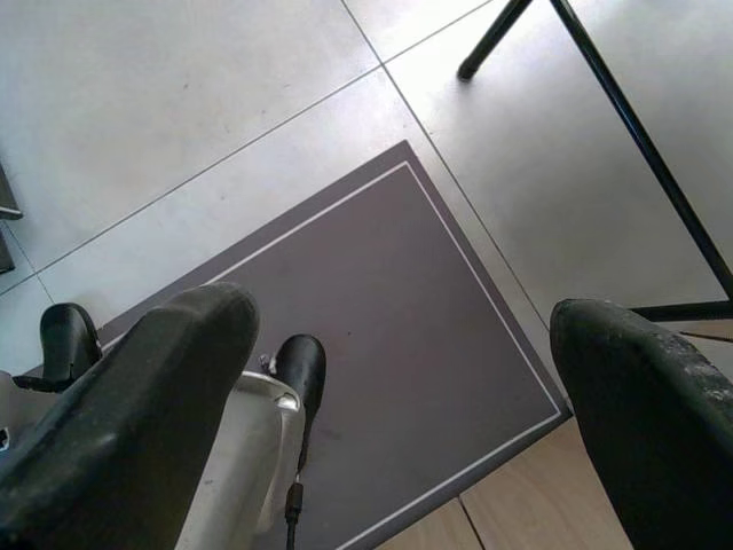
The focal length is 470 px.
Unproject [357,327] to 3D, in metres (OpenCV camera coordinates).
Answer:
(-0.012, 0.081, 0.655)

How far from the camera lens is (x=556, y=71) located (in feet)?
2.164

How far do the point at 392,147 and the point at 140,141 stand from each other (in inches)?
13.97

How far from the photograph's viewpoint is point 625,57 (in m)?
0.681

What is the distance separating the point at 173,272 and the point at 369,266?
277mm

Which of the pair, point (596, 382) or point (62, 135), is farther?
point (62, 135)

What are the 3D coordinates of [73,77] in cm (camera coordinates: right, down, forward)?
(-41.2, -27.1, 64.9)

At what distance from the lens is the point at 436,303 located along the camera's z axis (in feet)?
2.138

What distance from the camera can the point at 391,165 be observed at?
66.6 centimetres

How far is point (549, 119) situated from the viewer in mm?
663

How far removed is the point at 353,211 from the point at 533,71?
32.8 centimetres

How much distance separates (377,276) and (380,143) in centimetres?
18.7

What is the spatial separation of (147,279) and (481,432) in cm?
51.8

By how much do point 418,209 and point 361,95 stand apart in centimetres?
17.9

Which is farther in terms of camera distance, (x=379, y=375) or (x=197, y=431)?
(x=379, y=375)

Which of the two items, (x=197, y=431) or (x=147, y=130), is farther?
(x=147, y=130)

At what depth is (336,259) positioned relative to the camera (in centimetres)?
65.6

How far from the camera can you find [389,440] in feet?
2.130

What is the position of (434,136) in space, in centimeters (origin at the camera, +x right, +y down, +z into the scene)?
(9.8, -19.2, 67.1)

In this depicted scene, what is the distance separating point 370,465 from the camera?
2.126 ft

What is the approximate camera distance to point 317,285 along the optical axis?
656 mm
